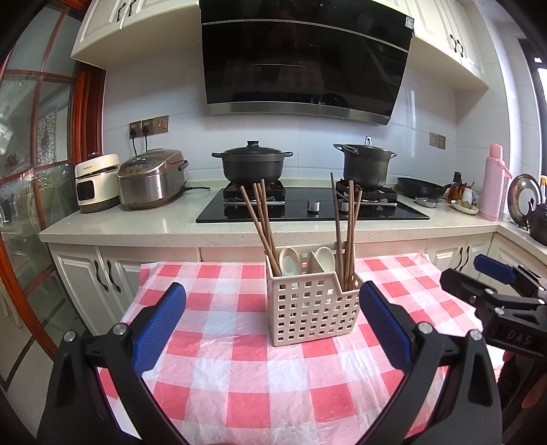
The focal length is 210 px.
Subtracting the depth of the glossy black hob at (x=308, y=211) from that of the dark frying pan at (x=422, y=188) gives 21.0 cm.
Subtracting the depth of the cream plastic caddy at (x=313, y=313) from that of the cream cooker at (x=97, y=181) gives 36.7 cm.
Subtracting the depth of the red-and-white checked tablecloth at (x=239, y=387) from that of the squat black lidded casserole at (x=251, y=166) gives 45.0 cm.
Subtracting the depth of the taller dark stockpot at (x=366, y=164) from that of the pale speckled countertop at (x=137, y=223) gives -13.8 cm.
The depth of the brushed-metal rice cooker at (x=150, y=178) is 66.5 cm.
